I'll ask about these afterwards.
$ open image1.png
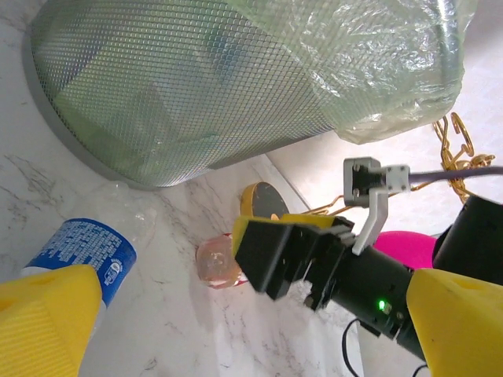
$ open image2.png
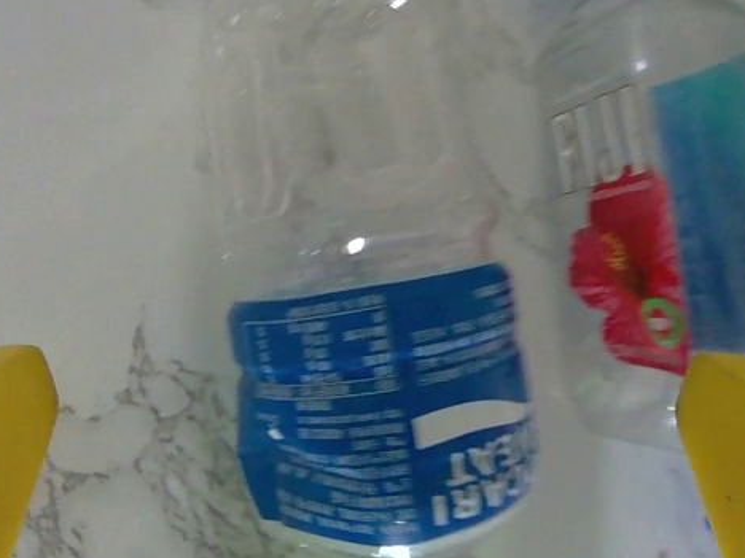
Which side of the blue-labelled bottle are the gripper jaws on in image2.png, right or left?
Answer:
left
